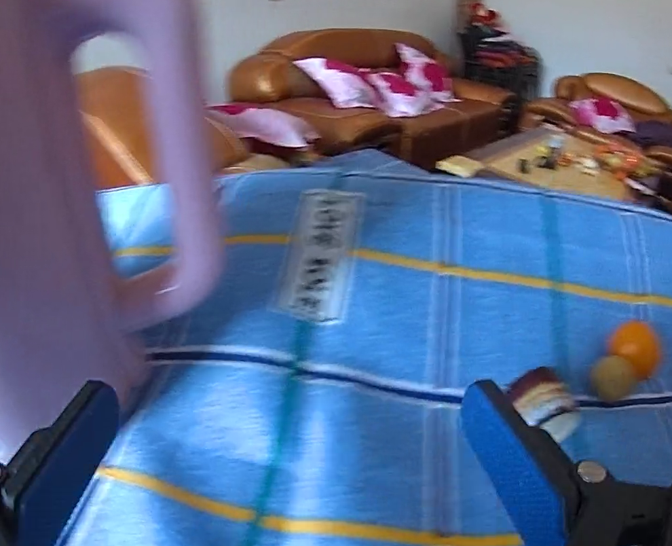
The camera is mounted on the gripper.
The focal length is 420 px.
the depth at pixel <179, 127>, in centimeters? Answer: 13.4 cm.
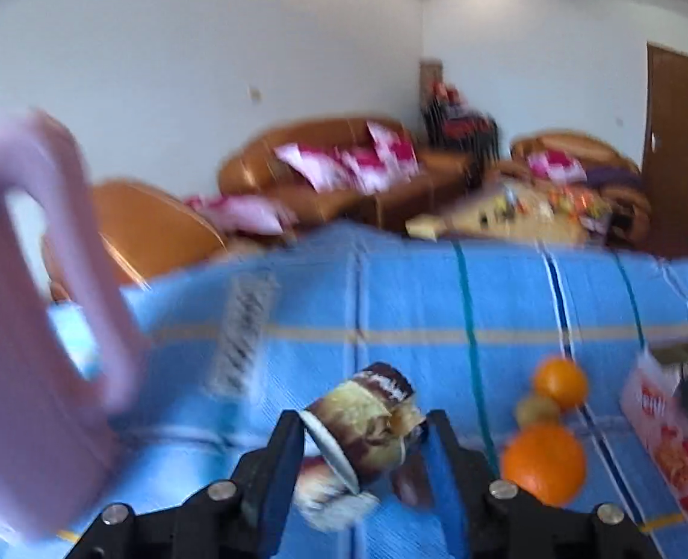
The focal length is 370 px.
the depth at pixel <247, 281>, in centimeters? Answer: 27.5 cm.
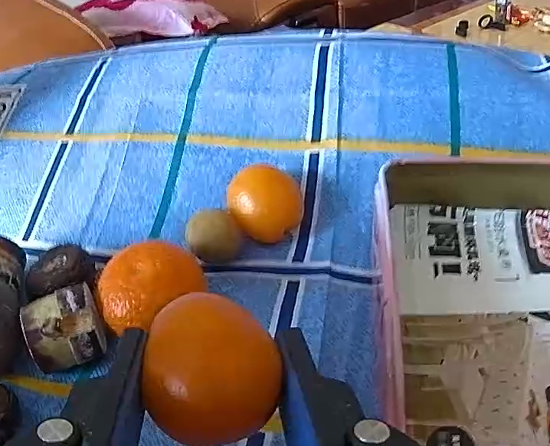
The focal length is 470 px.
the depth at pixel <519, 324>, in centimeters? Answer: 18.2 cm.
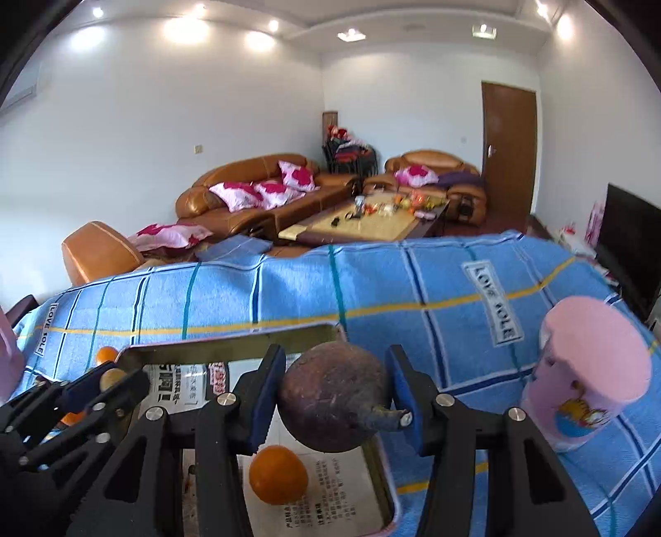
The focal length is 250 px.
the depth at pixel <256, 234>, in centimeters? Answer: 183.2 cm.
